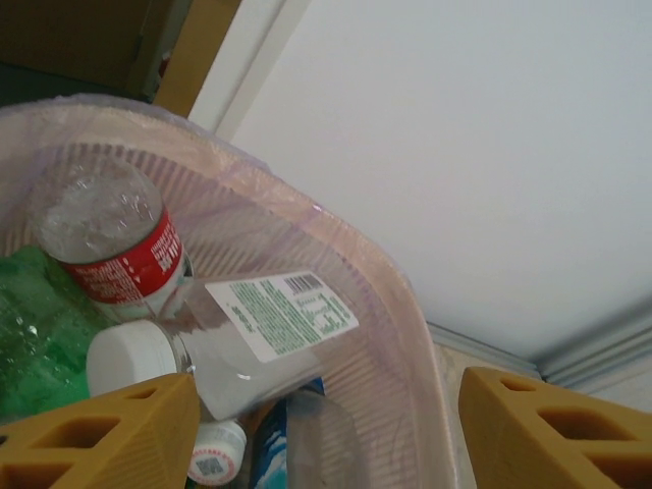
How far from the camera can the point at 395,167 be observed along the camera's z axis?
598 millimetres

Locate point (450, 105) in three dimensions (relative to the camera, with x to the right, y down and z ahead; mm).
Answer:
(173, -183, 531)

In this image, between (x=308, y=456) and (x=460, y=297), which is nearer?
(x=308, y=456)

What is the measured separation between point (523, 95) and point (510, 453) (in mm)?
562

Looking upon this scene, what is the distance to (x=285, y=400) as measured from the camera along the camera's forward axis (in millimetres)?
230

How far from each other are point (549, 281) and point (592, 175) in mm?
262

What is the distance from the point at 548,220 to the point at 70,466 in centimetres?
76.3

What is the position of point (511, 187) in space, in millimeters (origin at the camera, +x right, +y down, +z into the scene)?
(304, -86, 632)

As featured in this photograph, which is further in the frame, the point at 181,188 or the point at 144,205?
the point at 181,188

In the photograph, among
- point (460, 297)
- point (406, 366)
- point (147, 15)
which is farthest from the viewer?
point (147, 15)

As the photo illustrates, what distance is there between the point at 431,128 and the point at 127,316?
1.526ft

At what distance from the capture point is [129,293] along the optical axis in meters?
0.219

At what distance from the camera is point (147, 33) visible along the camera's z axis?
1.779 m

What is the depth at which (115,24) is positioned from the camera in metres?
1.678

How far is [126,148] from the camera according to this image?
0.224 meters

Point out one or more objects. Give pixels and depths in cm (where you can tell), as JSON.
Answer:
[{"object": "red-label bottle", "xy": [117, 239], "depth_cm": 20.3}, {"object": "green bottle", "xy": [31, 336]}, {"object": "bin", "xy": [367, 336], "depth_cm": 27.7}, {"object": "white-label bottle", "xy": [275, 326], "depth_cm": 20.8}]

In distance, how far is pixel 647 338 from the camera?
829mm

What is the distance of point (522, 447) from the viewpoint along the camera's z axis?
66 mm
